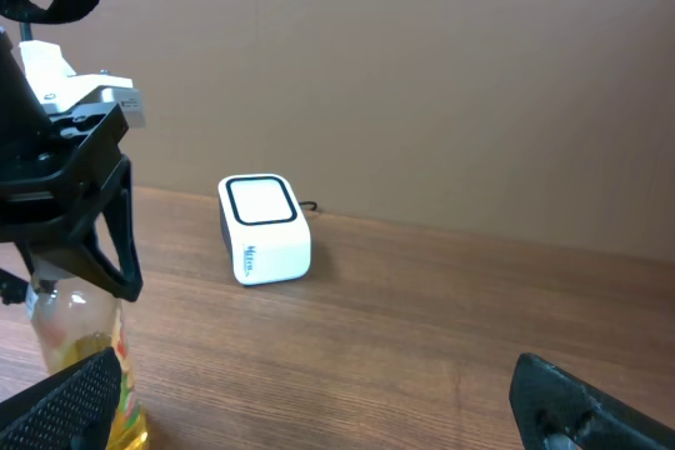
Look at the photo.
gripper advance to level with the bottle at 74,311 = 3 in
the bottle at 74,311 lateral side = Left
